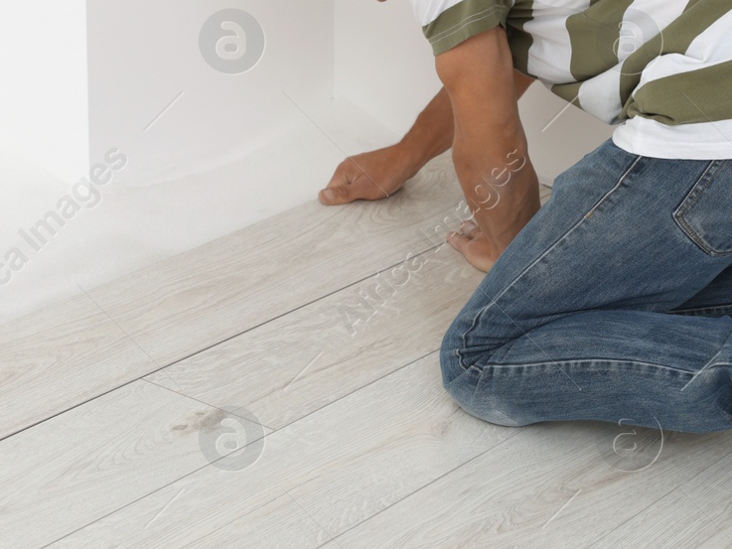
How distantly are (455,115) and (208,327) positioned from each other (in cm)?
41

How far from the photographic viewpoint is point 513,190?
1.42 m

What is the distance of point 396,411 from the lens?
1372 mm

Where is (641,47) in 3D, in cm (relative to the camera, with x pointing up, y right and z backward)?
(22, 27, -122)

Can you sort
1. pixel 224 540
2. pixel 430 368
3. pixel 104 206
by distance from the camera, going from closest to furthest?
1. pixel 224 540
2. pixel 430 368
3. pixel 104 206

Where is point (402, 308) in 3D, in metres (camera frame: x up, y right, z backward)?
(-0.04, 0.05, -1.59)

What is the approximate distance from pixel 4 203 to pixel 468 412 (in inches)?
32.2

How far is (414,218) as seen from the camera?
71.8 inches

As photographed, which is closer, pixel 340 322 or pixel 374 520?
pixel 374 520

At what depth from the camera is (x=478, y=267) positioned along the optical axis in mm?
1652

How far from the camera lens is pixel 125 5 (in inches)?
70.9

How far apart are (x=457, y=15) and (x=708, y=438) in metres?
0.51

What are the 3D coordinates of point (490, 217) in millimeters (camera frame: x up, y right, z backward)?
(65, 142, -1454)

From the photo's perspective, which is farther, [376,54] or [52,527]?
[376,54]

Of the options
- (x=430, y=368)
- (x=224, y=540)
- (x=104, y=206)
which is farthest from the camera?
(x=104, y=206)

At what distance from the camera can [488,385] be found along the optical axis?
1.31 meters

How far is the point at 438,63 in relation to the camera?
1.32 meters

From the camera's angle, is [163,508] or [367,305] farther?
[367,305]

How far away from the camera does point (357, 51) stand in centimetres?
210

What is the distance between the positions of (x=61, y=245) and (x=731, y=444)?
0.92 m

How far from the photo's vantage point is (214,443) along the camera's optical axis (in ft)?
4.31

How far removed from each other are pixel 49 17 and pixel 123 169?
0.24 meters

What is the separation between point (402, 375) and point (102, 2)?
2.34 ft
